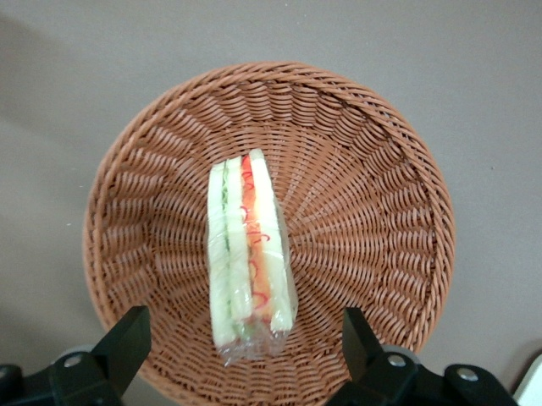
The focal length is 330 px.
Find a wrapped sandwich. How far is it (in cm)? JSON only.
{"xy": [247, 255], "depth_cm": 20.6}
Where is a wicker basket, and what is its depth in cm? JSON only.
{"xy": [373, 212], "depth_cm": 29.4}
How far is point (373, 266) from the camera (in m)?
0.298
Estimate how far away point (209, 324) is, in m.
0.309
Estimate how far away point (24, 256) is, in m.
0.313
